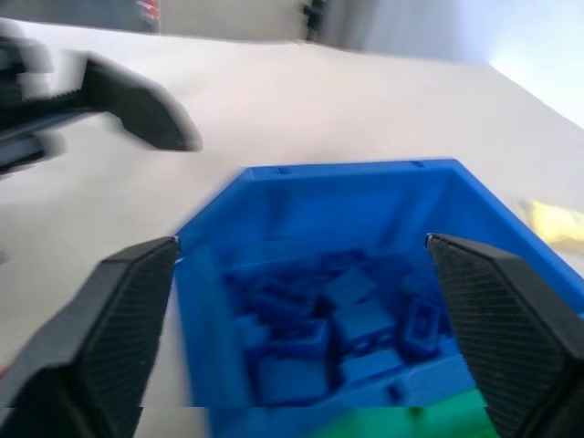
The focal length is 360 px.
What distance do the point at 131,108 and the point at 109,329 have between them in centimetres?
14.3

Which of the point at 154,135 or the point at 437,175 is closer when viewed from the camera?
the point at 154,135

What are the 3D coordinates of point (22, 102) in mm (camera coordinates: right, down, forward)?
(-120, -52, 162)

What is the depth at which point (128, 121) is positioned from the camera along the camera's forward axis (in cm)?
17.9

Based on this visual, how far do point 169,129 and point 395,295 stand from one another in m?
0.163

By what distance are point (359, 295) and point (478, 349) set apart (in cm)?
14.2

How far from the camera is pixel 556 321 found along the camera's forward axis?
6.0cm

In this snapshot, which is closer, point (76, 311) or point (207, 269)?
point (76, 311)

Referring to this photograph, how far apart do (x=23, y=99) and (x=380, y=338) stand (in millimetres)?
213

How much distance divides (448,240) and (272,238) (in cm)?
12.9

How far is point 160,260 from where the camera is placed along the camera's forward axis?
87 mm

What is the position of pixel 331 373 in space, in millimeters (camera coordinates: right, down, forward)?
(22, 79, 181)

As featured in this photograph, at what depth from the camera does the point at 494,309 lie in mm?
71

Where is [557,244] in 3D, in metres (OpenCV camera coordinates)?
(0.244, 0.025, 0.322)

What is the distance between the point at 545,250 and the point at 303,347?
0.134 m

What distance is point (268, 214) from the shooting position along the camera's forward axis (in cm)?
20.0

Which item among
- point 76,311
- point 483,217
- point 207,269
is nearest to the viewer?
point 76,311

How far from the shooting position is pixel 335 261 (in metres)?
0.238

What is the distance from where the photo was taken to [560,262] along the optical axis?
0.178 m

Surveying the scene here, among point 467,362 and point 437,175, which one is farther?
point 437,175

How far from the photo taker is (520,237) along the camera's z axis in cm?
19.0

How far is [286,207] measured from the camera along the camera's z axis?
7.95 inches

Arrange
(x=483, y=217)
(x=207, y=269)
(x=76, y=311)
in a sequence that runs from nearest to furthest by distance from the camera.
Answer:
(x=76, y=311), (x=207, y=269), (x=483, y=217)
